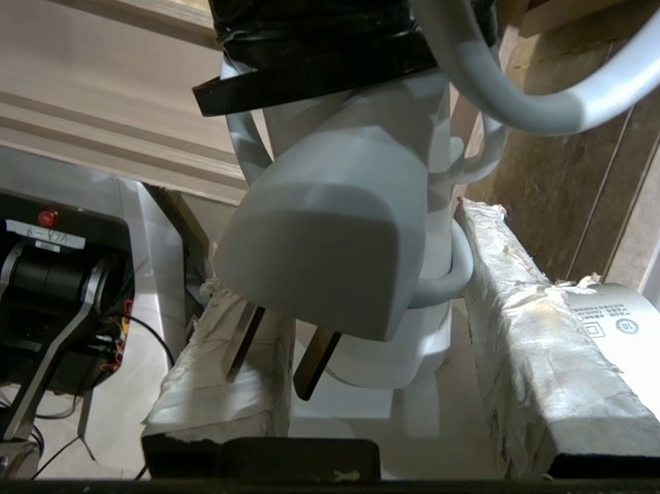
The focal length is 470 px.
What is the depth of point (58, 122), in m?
0.66
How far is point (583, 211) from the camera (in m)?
0.56
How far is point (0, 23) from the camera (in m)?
0.68
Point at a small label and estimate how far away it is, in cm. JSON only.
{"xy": [25, 230], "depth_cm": 78.7}
